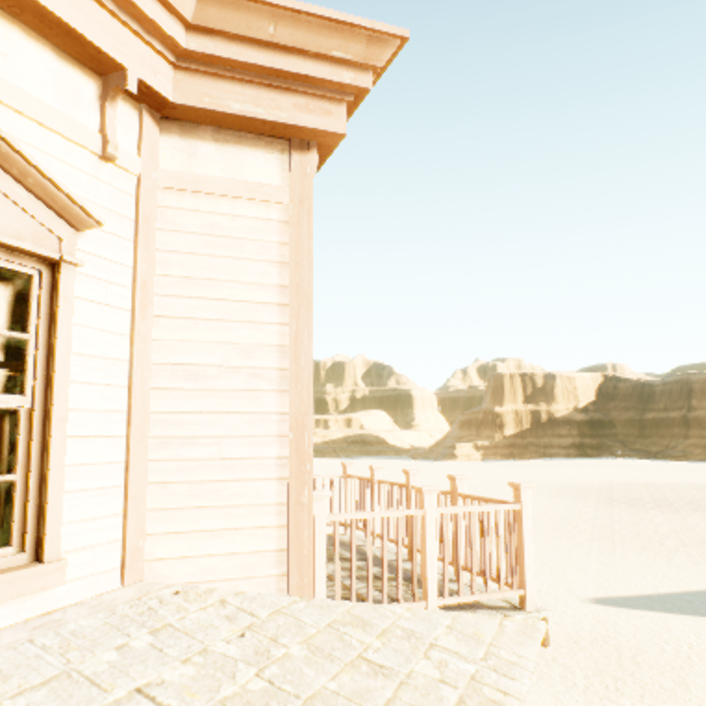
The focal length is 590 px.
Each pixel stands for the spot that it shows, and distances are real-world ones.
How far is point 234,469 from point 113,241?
1733 mm

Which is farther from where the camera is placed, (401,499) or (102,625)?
(401,499)

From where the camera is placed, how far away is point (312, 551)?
4.25 m

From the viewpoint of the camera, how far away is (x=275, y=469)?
14.0ft

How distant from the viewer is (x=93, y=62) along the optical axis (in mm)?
3636

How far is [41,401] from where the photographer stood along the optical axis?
129 inches

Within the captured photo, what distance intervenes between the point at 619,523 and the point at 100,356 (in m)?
34.0

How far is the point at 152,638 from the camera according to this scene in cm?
318

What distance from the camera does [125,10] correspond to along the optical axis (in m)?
3.65

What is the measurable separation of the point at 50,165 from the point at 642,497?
161ft

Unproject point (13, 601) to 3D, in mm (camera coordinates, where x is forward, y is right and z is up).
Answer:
(3008, -1754, -1279)

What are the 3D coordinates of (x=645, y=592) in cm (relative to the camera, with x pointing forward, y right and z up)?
(1853, 898, -737)

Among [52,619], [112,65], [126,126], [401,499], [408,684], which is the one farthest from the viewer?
[401,499]

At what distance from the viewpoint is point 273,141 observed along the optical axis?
4581mm

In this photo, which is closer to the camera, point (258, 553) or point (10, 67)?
point (10, 67)

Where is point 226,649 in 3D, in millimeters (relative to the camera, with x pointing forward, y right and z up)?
(3260, -705, -1639)

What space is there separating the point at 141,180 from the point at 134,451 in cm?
183

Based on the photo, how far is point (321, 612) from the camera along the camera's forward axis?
4036 mm

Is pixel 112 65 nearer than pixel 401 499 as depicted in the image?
Yes

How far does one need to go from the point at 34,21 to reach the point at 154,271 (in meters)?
1.58

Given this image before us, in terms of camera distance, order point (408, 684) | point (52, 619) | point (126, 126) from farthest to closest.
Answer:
1. point (126, 126)
2. point (408, 684)
3. point (52, 619)

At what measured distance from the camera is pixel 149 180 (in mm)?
4095

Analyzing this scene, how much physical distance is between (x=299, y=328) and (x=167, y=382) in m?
1.03
